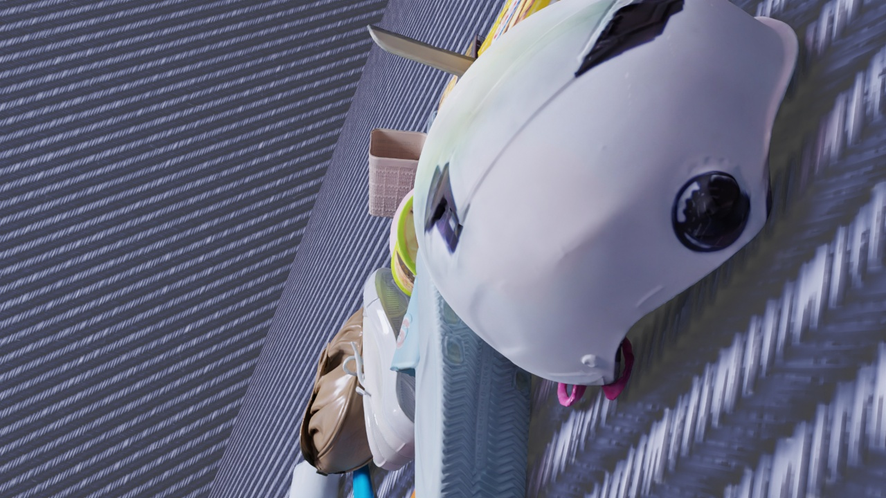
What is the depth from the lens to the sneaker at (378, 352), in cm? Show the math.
Edge pixels: (378, 269), (394, 470)
Actual size across the view ≈ 21.4 cm
Size in the image = √((394 - 378)² + (470 - 269)²) = 202 px
Focal length ≈ 640 px
Distance from the camera = focal length × actual size / size in the image = 640 × 21.4 / 202 = 67.8 cm
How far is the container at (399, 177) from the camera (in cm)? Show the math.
Edge pixels: (399, 130), (389, 217)
Actual size across the view ≈ 13.3 cm
Size in the image = √((399 - 389)² + (217 - 130)²) = 88 px
Distance from the camera = focal length × actual size / size in the image = 640 × 13.3 / 88 = 96.7 cm
